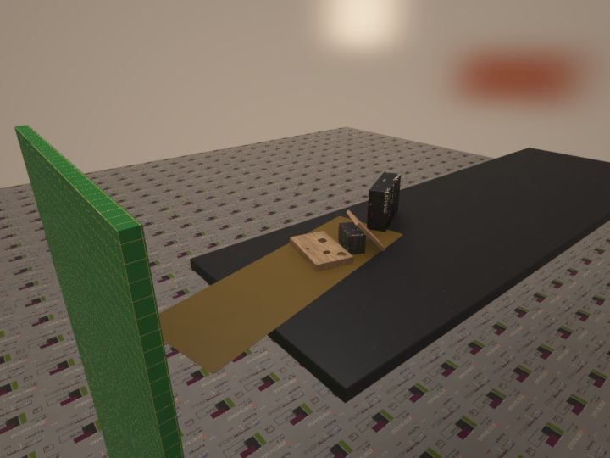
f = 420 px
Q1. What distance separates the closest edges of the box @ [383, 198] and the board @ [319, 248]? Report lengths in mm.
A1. 129

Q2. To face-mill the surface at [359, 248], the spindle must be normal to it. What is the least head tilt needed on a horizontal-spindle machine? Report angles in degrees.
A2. 0

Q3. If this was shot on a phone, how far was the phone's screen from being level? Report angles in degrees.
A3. 66

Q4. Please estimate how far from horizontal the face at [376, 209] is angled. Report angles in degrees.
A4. 90

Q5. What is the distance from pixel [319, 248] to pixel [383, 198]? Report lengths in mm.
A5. 228

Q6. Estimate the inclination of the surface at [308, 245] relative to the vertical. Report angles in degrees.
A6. 90

